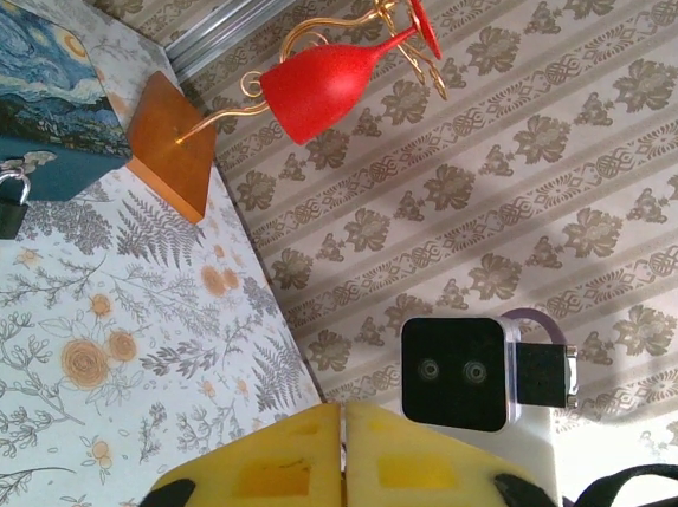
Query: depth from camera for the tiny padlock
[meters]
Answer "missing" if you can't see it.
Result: 0.313 metres
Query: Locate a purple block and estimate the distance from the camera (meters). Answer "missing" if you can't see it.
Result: missing
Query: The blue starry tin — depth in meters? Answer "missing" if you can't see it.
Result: 0.321 metres
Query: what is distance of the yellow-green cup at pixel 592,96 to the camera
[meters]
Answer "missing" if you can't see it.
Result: missing
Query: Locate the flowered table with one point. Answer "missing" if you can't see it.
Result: 96,330
